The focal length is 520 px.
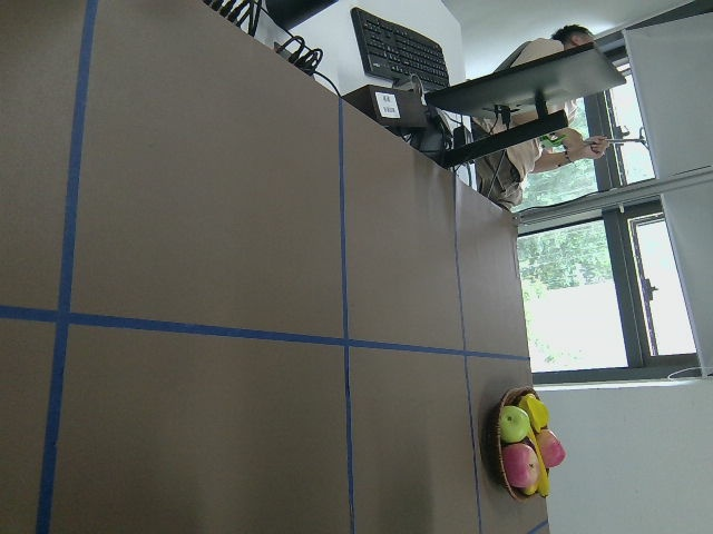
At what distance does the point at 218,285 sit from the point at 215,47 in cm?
29.6

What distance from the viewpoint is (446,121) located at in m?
1.330

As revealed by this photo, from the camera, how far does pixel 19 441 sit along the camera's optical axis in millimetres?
396

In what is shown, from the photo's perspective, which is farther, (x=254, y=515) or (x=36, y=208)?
(x=254, y=515)

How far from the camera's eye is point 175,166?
0.556 m

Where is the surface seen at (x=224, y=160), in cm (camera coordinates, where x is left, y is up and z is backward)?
(15.7, 12.9, -61.4)

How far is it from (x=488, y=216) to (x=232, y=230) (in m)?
0.848

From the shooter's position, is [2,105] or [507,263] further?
[507,263]

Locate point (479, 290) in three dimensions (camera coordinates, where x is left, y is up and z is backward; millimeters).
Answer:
(-280, -49, -1178)

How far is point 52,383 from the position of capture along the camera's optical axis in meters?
0.423

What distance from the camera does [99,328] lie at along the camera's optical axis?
461 millimetres

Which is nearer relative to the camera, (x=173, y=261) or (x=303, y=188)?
(x=173, y=261)

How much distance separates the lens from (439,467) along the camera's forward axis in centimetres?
90.2

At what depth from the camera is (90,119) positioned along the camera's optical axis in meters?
0.486

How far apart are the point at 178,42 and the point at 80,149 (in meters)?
0.193

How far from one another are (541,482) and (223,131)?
978 mm

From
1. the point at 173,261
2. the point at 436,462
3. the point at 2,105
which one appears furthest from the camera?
the point at 436,462

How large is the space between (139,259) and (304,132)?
338mm

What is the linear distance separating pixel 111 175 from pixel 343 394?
0.411 m

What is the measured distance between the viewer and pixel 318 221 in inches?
29.12

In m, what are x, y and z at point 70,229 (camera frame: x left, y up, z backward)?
(0.251, 0.035, -0.454)

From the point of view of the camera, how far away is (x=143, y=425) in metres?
0.479

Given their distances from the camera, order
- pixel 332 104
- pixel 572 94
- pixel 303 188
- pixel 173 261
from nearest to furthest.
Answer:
pixel 173 261 < pixel 303 188 < pixel 332 104 < pixel 572 94
